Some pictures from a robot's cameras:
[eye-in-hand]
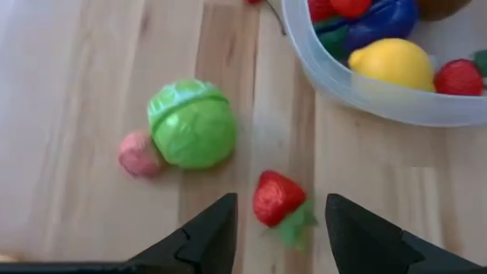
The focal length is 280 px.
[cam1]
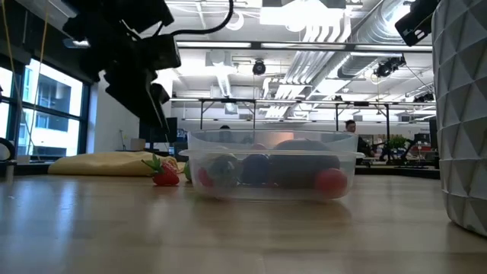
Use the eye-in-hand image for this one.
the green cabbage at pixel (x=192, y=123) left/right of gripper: left
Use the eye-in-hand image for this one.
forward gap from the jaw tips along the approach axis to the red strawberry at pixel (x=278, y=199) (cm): 3.8
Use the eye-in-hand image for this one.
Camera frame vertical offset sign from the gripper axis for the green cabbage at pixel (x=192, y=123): up
